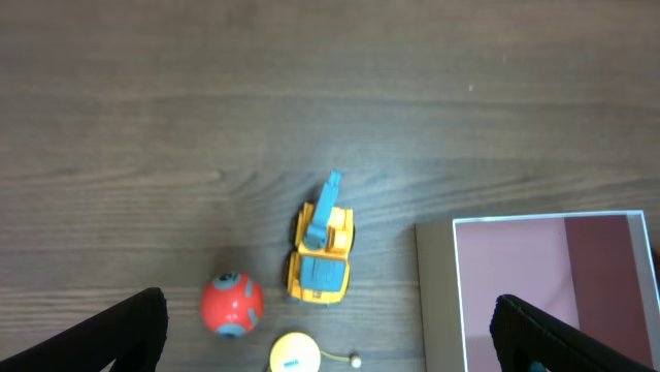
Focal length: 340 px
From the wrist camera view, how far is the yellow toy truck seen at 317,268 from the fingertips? That's about 7.9 in.
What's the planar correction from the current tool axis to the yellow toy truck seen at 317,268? Go 0.5 in to the left and 4.7 in down.
